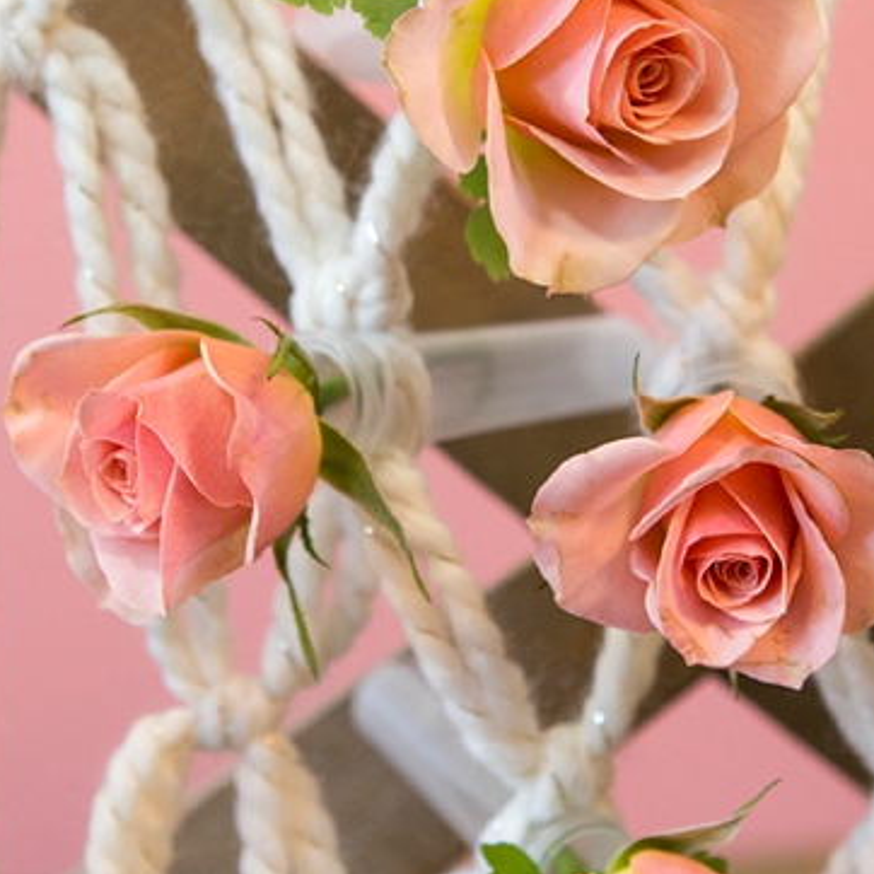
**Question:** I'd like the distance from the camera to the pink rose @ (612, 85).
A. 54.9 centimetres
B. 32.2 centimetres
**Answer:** B.

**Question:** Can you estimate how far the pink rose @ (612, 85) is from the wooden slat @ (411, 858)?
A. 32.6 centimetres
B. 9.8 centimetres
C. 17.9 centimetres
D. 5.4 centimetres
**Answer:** C.

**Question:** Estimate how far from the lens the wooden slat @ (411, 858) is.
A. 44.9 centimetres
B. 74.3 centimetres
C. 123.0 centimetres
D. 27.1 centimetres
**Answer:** A.

